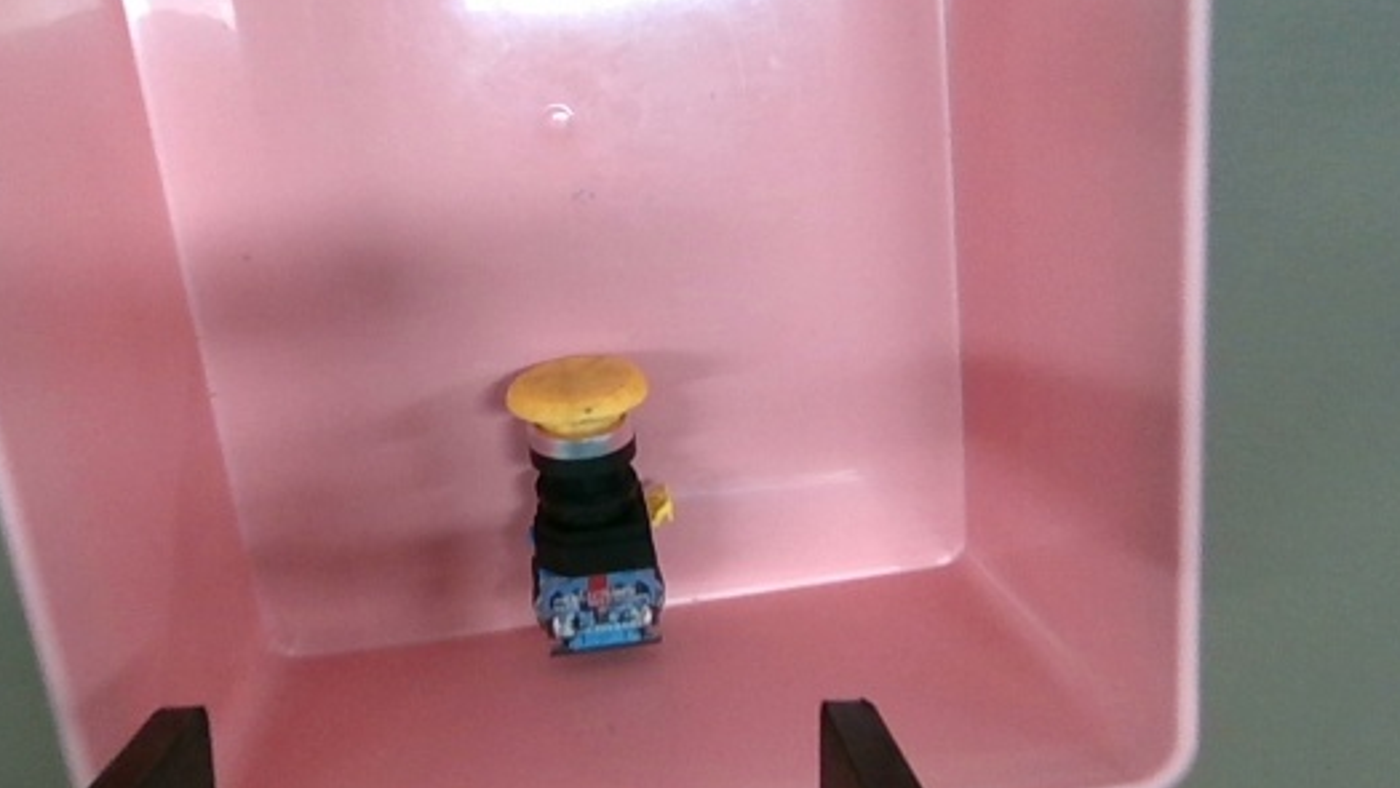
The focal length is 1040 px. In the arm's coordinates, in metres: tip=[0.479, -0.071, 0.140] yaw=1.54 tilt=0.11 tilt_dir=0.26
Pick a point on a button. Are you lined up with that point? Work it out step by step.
Button: at (586, 503)
Where the gripper would land: (526, 464)
Offset right in the picture ≈ 0.015 m
Offset up in the picture ≈ -0.009 m
Picture right, in the arm's axes = (cos(yaw), sin(yaw)) = (cos(1.54), sin(1.54)) = (0.031, 1.000)
Picture up, in the arm's axes = (-sin(yaw), cos(yaw)) = (-1.000, 0.031)
Move = offset right * picture right + offset up * picture up = 0.015 * (0.031, 1.000) + (-0.009) * (-1.000, 0.031) = (0.009, 0.015) m
Goal = tip + move = (0.479, -0.071) + (0.009, 0.015) = (0.488, -0.056) m
Distance to move = sqrt(0.009^2 + 0.015^2) = 0.017 m
Lined up (within 0.02 m)? 0.017 < 0.02, so yes
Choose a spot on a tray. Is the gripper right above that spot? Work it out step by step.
Tray: at (1059, 102)
Where the gripper would land: (526, 464)
Offset right in the picture ≈ 0.123 m
Offset up in the picture ≈ 0.096 m
Picture right, in the arm's axes = (cos(yaw), sin(yaw)) = (cos(1.54), sin(1.54)) = (0.031, 1.000)
Picture up, in the arm's axes = (-sin(yaw), cos(yaw)) = (-1.000, 0.031)
Move = offset right * picture right + offset up * picture up = 0.123 * (0.031, 1.000) + 0.096 * (-1.000, 0.031) = (-0.092, 0.126) m
Goal = tip + move = (0.479, -0.071) + (-0.092, 0.126) = (0.387, 0.055) m
Distance to move = sqrt((-0.092)^2 + 0.126^2) = 0.156 m
Lined up (within 0.02 m)? 0.156 >= 0.02, so no
